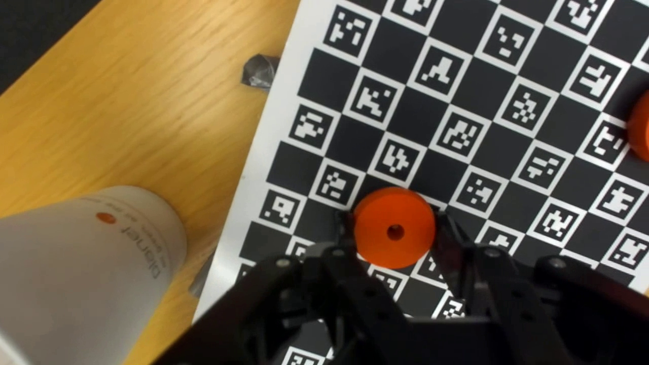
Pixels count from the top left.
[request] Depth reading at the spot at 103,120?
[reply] 7.2 inches
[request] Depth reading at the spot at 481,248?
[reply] 5.1 inches
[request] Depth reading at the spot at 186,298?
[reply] 8.2 inches
